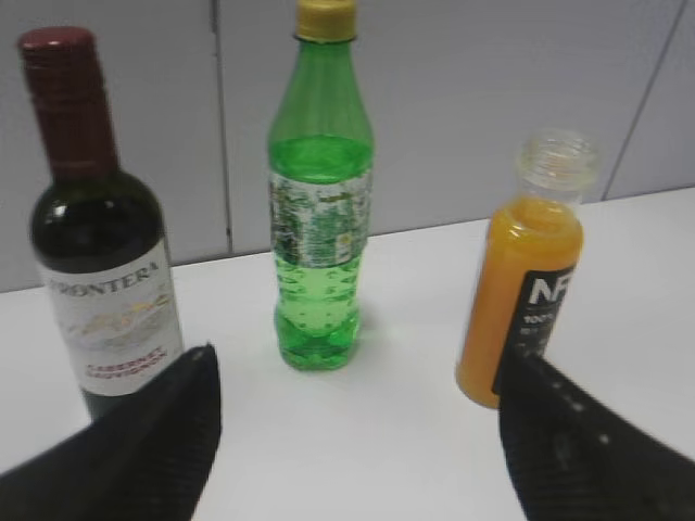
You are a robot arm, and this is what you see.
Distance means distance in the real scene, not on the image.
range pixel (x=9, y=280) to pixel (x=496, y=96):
50.6 centimeters
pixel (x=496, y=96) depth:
54.8 centimeters
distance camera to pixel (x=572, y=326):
49.5 centimeters
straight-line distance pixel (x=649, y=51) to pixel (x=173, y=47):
48.5 centimeters
